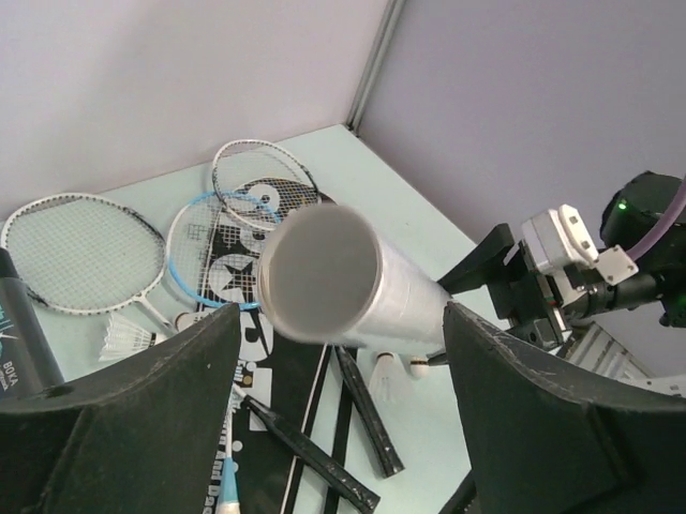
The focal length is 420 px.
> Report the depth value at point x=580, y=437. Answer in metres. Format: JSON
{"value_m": 0.063}
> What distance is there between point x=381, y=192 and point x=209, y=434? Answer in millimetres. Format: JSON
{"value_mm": 830}
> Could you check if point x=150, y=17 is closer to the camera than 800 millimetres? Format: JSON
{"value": true}
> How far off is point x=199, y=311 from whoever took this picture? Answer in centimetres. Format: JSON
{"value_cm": 60.6}
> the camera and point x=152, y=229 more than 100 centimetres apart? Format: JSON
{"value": false}
